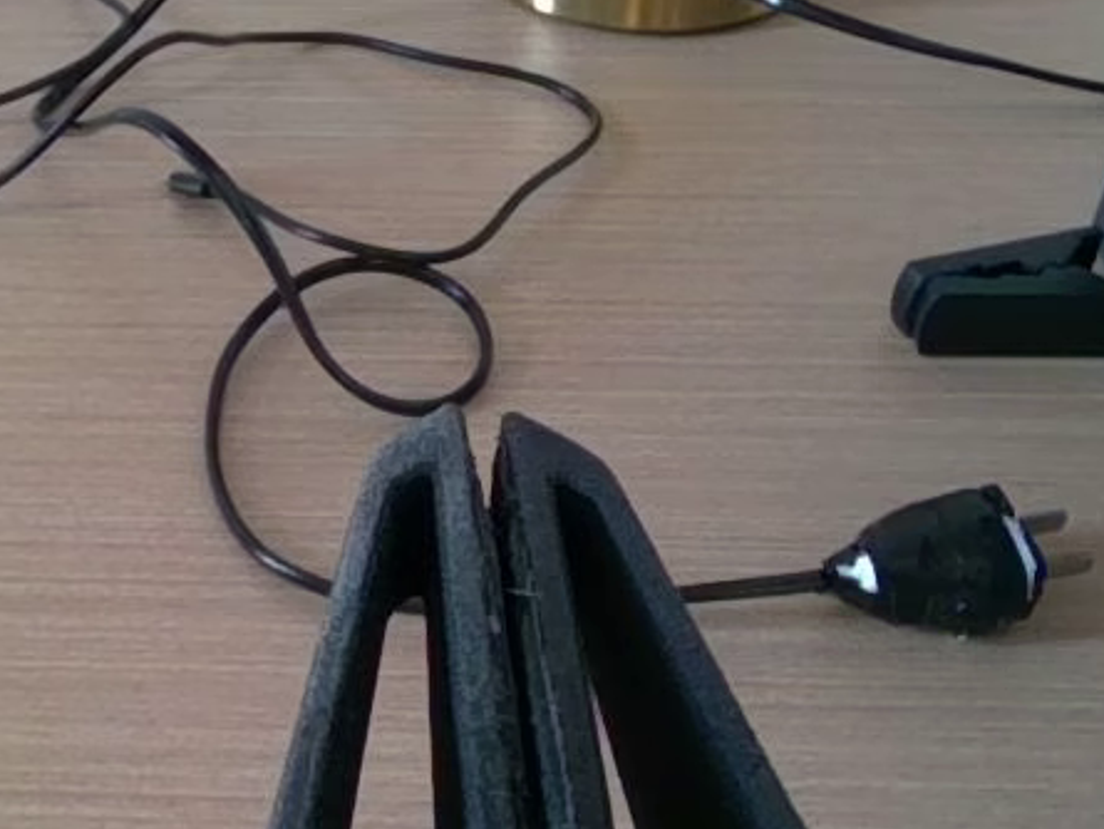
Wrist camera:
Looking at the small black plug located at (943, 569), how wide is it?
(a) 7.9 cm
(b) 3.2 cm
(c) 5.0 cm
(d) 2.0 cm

(b) 3.2 cm

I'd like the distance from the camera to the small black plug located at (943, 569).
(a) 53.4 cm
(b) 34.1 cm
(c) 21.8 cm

(b) 34.1 cm

